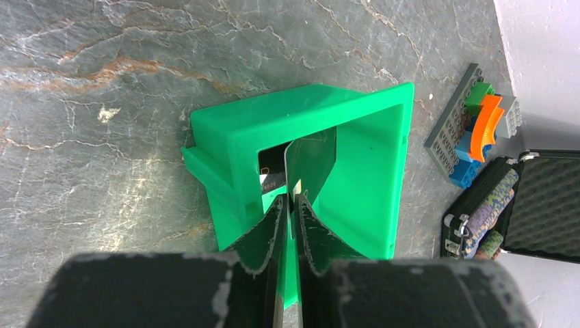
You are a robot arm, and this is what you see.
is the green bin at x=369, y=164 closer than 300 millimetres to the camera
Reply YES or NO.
YES.
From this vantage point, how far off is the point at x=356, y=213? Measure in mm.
237 millimetres, roughly.
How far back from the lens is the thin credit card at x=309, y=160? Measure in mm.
187 millimetres from the camera.
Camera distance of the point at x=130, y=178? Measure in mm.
I'd estimate 167 millimetres.
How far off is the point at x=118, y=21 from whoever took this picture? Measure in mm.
The point at x=118, y=21 sits about 140 millimetres away.
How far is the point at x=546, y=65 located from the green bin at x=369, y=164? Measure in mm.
Roughly 411 millimetres in a straight line.
